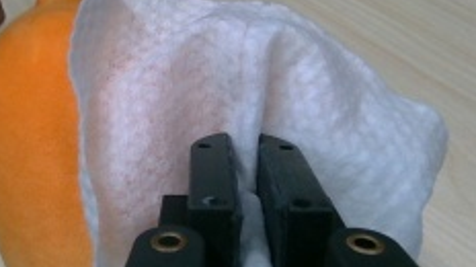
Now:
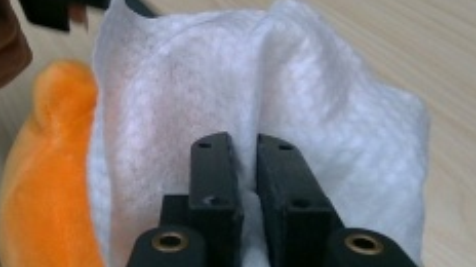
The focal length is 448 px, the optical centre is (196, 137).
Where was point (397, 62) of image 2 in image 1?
[384, 29]
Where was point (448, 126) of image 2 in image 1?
[436, 89]
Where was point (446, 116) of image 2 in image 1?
[434, 79]
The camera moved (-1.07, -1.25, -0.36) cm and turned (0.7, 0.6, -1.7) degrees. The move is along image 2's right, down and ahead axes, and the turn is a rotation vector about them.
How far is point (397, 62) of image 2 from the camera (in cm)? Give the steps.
In image 1: (384, 29)
Lens distortion: small
Without the rotation = (384, 29) rotated by (-0.7, -0.6, 1.7) degrees = (381, 41)
Shift in y = 41 − 62 = -21 px
Pixels from centre = 41 − 137 = -96 px
Depth = (focal length × move down − pixels from centre × move ahead) / shift = (448 × (-1.25) − (-96) × (-0.36)) / (-21) = (-560 − 34.56) / (-21) = -594.56 / (-21) = 28.3 cm
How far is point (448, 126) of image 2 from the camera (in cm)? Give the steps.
In image 1: (436, 89)
Lens distortion: small
Without the rotation = (436, 89) rotated by (-0.7, -0.6, 1.7) degrees = (431, 102)
Shift in y = 102 − 126 = -24 px
Pixels from centre = 102 − 137 = -35 px
Depth = (focal length × move down − pixels from centre × move ahead) / shift = (448 × (-1.25) − (-35) × (-0.36)) / (-24) = (-560 − 12.6) / (-24) = -572.6 / (-24) = 23.9 cm
